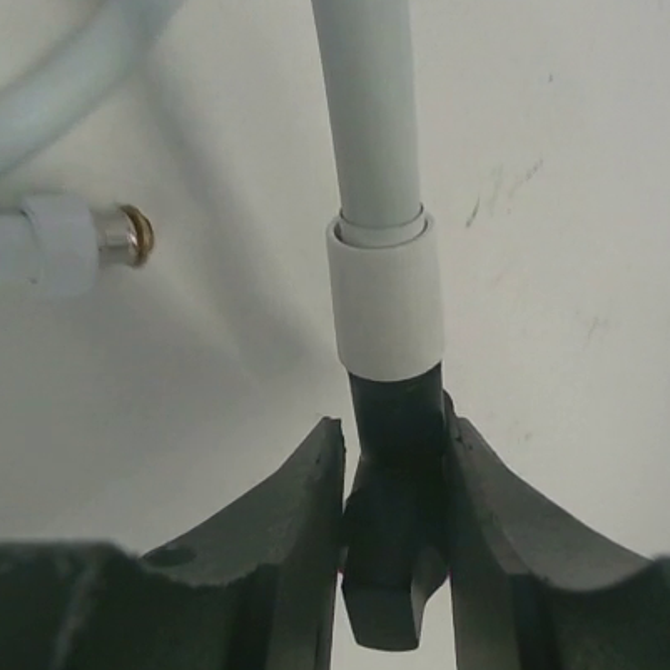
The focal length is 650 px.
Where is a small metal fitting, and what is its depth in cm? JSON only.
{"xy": [126, 233], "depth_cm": 17.7}
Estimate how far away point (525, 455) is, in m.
0.302
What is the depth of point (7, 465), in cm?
16.5
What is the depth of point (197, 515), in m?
0.200
